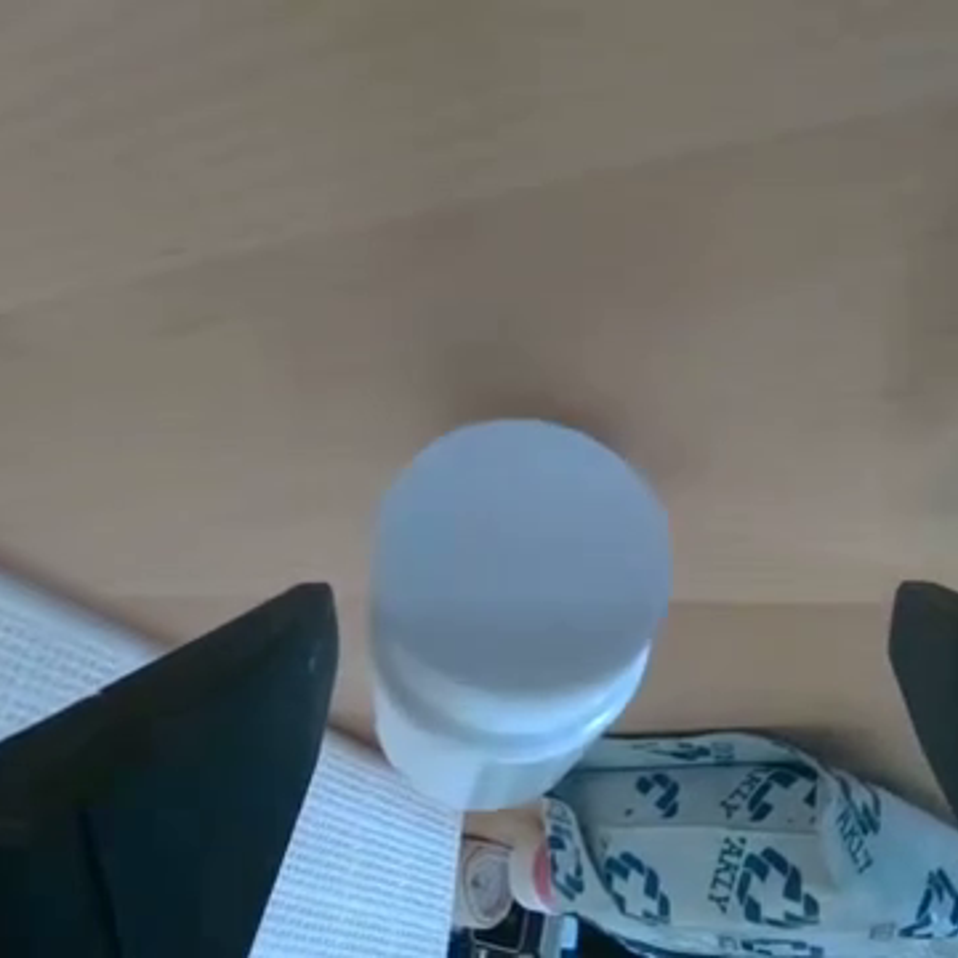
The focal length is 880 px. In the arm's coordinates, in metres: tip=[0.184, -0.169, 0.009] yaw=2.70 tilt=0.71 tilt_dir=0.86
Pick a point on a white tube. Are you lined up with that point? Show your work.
White tube: pixel (520, 600)
Where the gripper would land if lowered vertically: (628, 630)
Error right in the image ≈ -0.014 m
Error up in the image ≈ 0.008 m
Image right, in the arm's axes = (cos(yaw), sin(yaw)) = (cos(2.70), sin(2.70)) = (-0.904, 0.427)
Image up, in the arm's axes = (-sin(yaw), cos(yaw)) = (-0.427, -0.904)
Move = error right × image right + error up × image up = -0.014 × (-0.904, 0.427) + 0.008 × (-0.427, -0.904) = (0.009, -0.013) m
Target = tip + move = (0.184, -0.169) + (0.009, -0.013) = (0.193, -0.182) m
Length of the move = √(0.009² + (-0.013)²) = 0.016 m
Lined up (within 0.02 m)? 0.016 < 0.02, so yes
